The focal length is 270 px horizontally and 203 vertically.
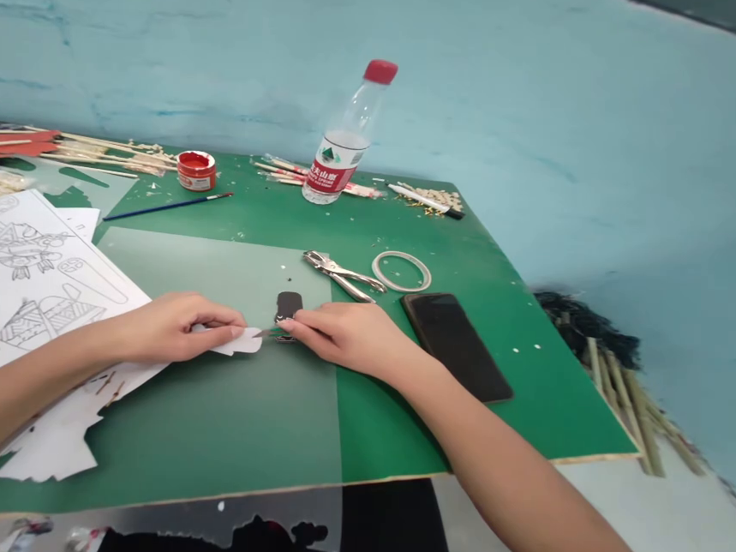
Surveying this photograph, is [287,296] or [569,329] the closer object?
[287,296]

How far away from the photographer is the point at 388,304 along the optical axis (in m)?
0.387

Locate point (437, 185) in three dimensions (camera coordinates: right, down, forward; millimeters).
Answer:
(148, -273, 682)

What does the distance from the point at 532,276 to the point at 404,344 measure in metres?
1.431

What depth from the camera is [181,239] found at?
294 mm

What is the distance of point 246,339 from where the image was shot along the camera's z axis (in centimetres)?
24.0

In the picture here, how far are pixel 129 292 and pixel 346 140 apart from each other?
1.189 feet

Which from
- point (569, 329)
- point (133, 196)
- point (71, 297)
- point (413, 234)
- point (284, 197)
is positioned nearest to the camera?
point (71, 297)

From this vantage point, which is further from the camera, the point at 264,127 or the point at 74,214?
the point at 264,127

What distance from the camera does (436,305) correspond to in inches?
15.59

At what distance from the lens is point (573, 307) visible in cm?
175.8

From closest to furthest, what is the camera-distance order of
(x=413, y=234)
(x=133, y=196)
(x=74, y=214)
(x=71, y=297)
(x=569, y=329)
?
(x=71, y=297) → (x=74, y=214) → (x=133, y=196) → (x=413, y=234) → (x=569, y=329)

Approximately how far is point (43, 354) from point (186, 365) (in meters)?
0.119

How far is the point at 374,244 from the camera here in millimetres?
444

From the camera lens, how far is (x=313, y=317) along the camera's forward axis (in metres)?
0.260

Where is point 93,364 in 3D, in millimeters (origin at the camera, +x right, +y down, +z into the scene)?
(-194, 87, 148)

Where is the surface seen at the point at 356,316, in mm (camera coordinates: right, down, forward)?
(-13, 51, 269)

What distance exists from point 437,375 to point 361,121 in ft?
1.238

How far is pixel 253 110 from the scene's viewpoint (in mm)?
406

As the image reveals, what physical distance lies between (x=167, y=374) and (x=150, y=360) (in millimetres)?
73

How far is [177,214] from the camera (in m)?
0.311

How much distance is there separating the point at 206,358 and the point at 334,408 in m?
0.141
